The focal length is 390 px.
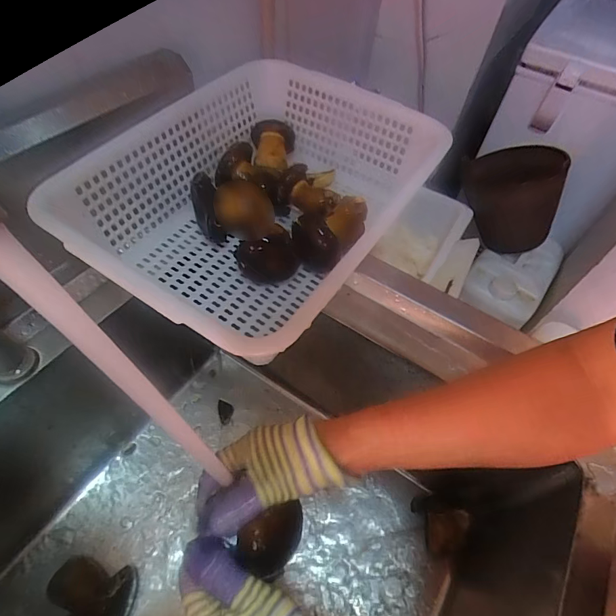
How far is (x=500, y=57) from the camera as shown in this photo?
1092 millimetres

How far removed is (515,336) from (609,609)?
0.24m

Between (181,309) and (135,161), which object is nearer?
(181,309)

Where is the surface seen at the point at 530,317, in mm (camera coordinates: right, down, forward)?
(595, 24, 1045)

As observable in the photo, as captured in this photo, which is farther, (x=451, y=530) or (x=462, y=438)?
(x=451, y=530)

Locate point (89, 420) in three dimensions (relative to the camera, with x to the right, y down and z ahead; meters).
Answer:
(-0.319, 0.165, 0.570)

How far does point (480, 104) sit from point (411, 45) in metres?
0.26

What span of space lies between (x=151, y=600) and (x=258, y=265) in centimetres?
44.0

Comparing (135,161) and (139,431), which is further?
(139,431)

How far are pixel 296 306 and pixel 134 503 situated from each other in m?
0.37

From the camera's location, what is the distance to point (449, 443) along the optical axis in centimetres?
30.8

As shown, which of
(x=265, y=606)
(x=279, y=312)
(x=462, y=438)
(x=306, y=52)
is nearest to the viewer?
(x=265, y=606)

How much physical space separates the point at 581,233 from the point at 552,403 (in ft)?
3.68

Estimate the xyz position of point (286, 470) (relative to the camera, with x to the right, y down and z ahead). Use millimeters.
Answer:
(-16, 124, 297)

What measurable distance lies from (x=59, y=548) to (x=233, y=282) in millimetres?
421

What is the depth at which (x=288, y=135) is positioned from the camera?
0.56 m

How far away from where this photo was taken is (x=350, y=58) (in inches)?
36.13

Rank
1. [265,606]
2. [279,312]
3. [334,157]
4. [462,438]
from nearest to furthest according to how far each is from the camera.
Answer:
[265,606]
[462,438]
[279,312]
[334,157]

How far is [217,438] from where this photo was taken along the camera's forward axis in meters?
0.61

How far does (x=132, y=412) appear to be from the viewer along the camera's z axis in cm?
60.8

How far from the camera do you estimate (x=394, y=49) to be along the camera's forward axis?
108.1 centimetres

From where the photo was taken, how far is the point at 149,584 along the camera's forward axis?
49.7 centimetres

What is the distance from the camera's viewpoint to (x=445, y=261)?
0.84 m
